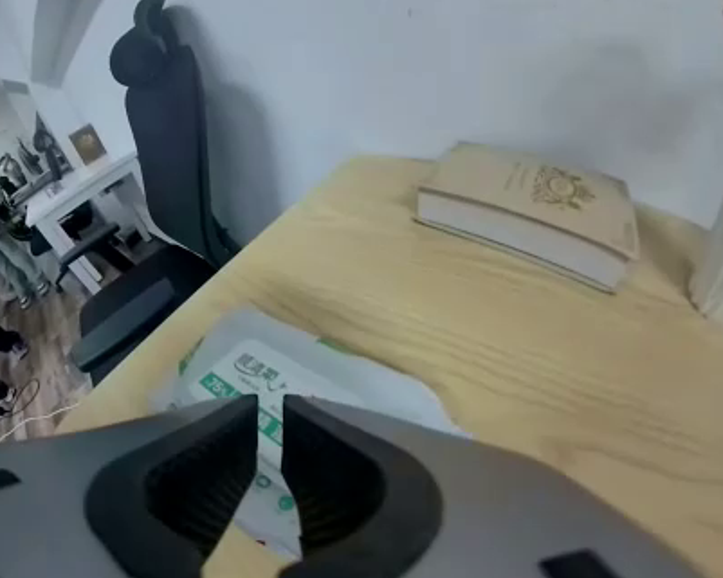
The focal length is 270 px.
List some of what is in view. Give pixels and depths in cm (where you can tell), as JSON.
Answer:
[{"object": "black office chair", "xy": [161, 128], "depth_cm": 46.9}, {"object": "book", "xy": [530, 211]}]

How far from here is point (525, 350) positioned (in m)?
0.213

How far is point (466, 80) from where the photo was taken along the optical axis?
323mm

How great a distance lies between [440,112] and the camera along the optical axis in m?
0.372

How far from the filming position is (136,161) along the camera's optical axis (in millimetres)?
901

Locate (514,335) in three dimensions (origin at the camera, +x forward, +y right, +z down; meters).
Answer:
(0.222, 0.125, 0.038)

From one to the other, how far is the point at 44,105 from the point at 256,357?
8.270 feet

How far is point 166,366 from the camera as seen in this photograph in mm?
218

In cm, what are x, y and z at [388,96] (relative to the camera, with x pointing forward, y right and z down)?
(38.4, 5.9, -29.9)

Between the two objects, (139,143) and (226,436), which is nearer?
(226,436)

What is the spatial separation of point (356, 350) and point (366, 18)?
0.444 metres

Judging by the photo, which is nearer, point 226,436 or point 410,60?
point 226,436

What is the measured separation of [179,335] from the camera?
0.242 metres

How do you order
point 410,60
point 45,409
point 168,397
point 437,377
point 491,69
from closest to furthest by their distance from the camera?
1. point 168,397
2. point 437,377
3. point 491,69
4. point 410,60
5. point 45,409

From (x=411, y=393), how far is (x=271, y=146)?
607 millimetres

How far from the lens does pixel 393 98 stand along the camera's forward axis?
0.383 m

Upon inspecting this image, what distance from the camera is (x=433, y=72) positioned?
13.09 inches

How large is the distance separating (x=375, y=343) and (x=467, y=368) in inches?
2.87
